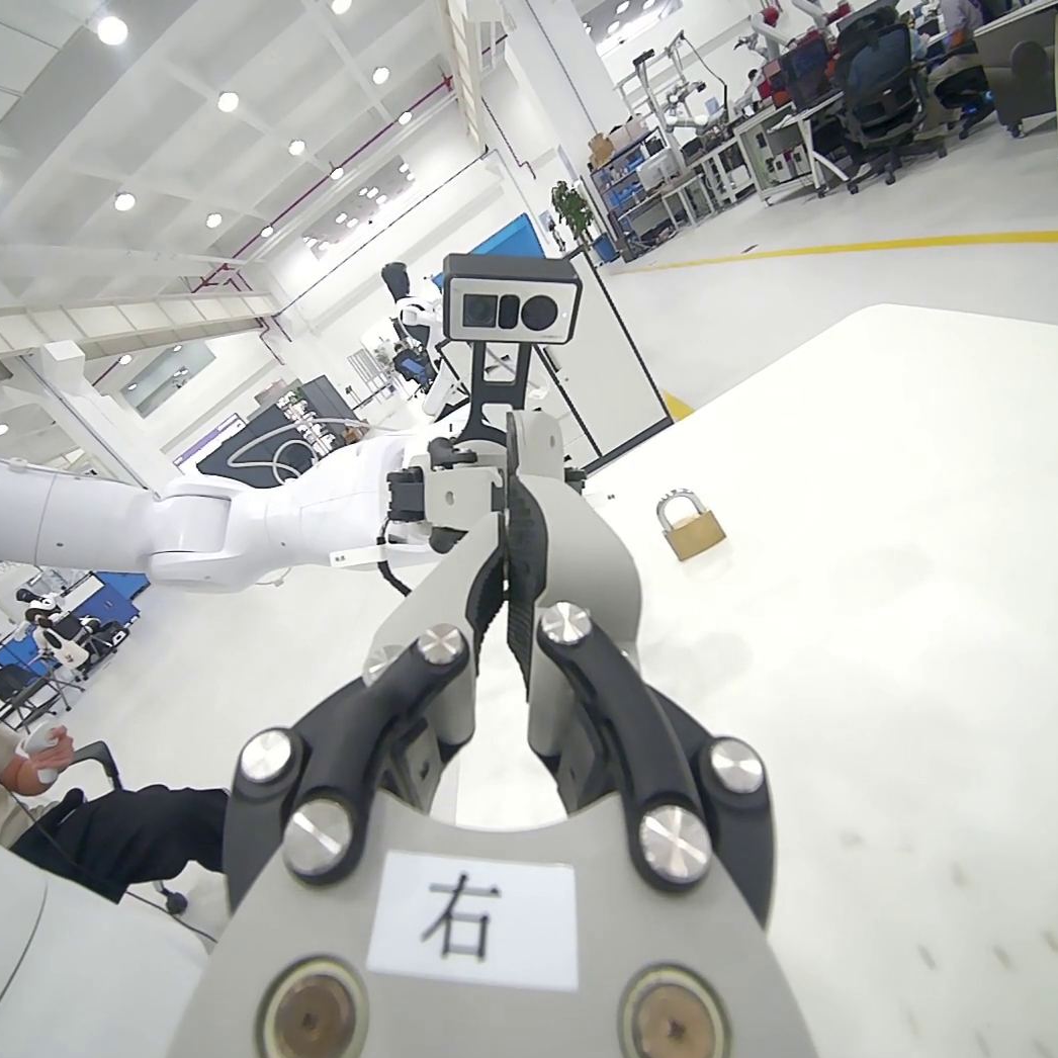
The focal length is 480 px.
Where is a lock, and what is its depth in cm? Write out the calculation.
Position in the image: (692, 524)
Opposite edges: (664, 536), (708, 508)
Size in the image = √((708 - 664)² + (536 - 508)²) = 52 px
Real size ≈ 4.3 cm
Depth = focal length × real size / size in the image = 480 × 4.3 / 52 = 39.7 cm
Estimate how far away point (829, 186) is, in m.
3.816
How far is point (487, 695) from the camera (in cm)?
46.9
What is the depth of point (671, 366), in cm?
293.9
